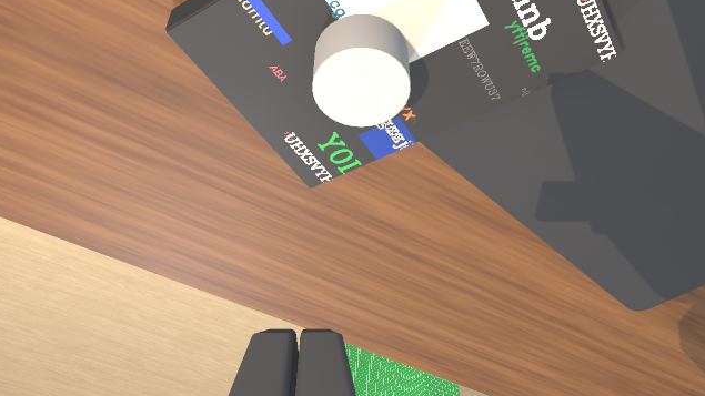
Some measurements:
Input: Looking at the image, how far left or right of the fingertips is the cylinder at 361,71 in cm? Leave out the unit. Count right as positive.
Output: +1.1
Input: What is the projected distance from the fingertips to the cylinder at 361,71 along the approach direction in cm? Leave out the unit.
Output: 21.0
Input: With respect to the gripper, is the book at 444,20 located on the left or on the right?
Output: right
Input: Is pixel 666,171 at a distance of less than 54 centimeters from the tips of the gripper fingers?
Output: Yes.
Input: Could you work out how far sideways the hand needs to shift to line up with pixel 655,186 in cm? Leave out the unit. Count right as positive.
Output: +19.0
Input: How far does the hand need to go straight ahead to be even with pixel 655,186 in cm? Leave out the unit.
Output: 25.9
